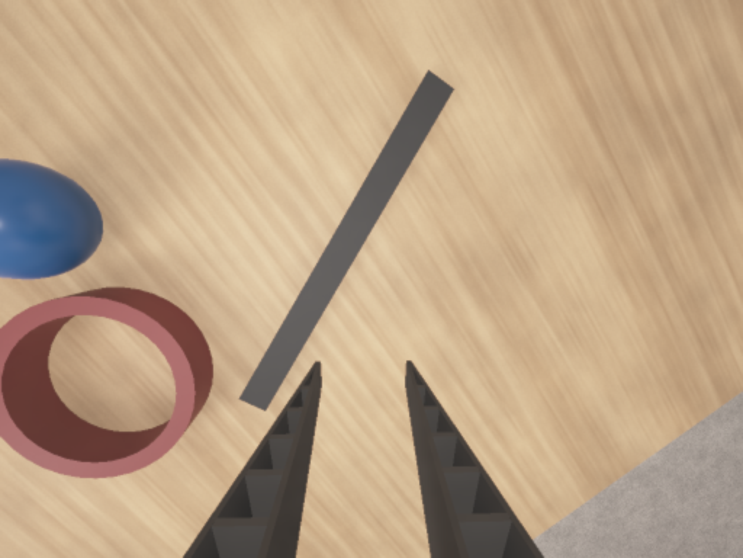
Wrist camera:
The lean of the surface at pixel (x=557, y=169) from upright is 90 degrees.
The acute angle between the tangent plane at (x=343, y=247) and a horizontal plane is 0 degrees.
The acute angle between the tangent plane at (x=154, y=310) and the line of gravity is 1 degree.
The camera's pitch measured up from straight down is 11 degrees.
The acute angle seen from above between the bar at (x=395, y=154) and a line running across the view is 59 degrees.
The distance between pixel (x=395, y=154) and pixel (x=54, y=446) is 9 in.
